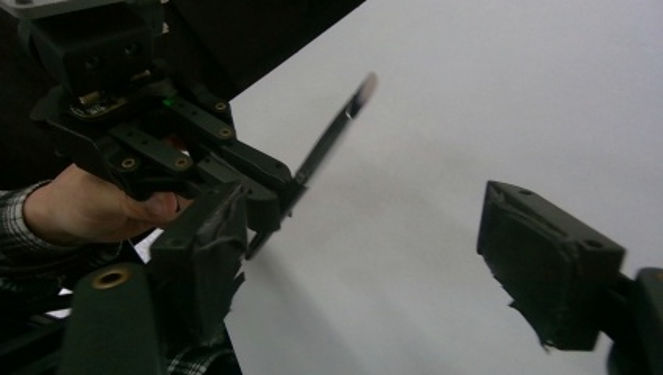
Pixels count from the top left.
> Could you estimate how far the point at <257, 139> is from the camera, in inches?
15.9in from the camera.
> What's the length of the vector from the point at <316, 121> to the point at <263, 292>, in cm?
Roughly 19.8cm in a straight line.
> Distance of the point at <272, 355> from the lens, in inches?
About 8.9in from the camera.
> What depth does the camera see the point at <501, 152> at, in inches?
Its depth is about 9.9in.
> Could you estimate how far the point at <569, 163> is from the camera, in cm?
Estimated at 22.3cm.
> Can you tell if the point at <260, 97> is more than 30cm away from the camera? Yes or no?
yes
